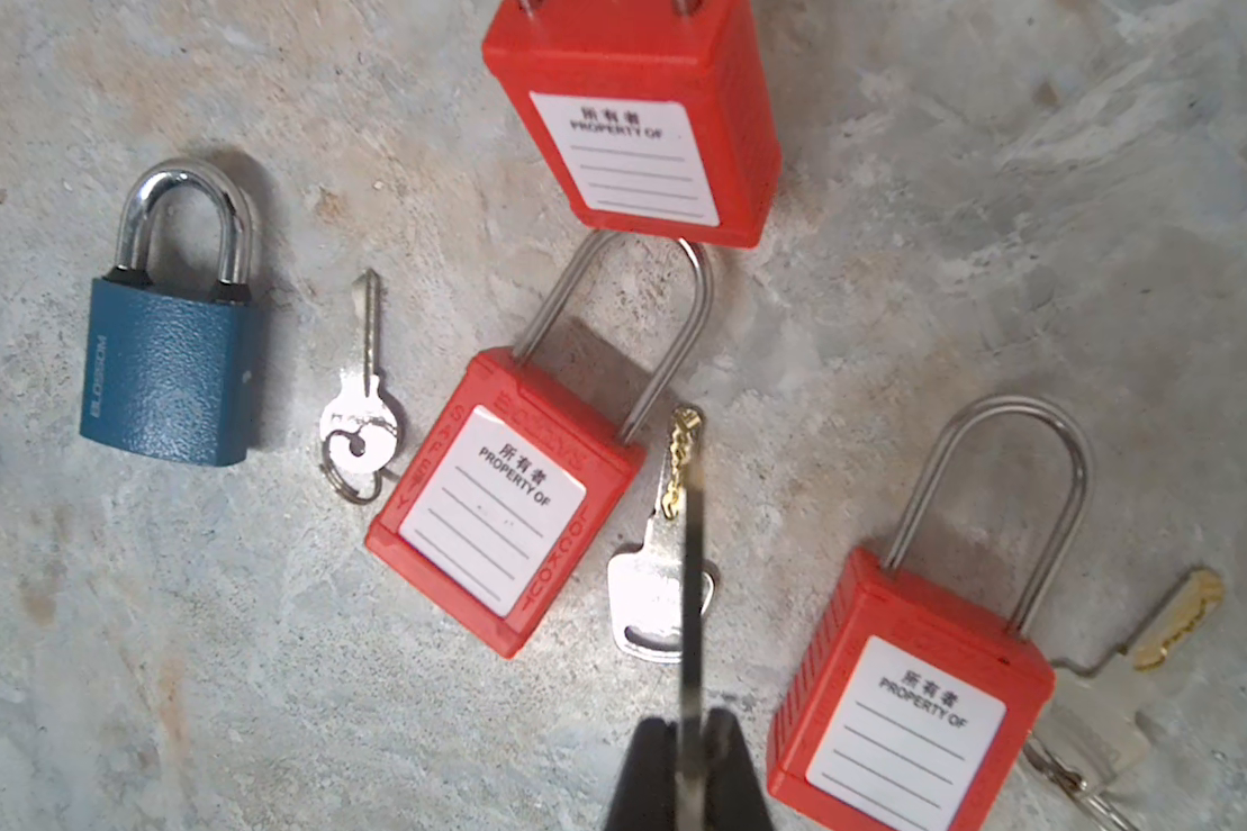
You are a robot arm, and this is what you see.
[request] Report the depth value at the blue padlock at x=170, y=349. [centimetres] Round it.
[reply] 17 centimetres
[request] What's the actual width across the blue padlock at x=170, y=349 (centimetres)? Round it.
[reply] 4 centimetres
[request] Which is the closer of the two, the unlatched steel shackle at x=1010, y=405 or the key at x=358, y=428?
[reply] The unlatched steel shackle
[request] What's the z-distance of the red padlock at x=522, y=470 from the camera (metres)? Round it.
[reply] 0.15 metres
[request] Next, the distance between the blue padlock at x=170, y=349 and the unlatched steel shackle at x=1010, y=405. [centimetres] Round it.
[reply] 18 centimetres
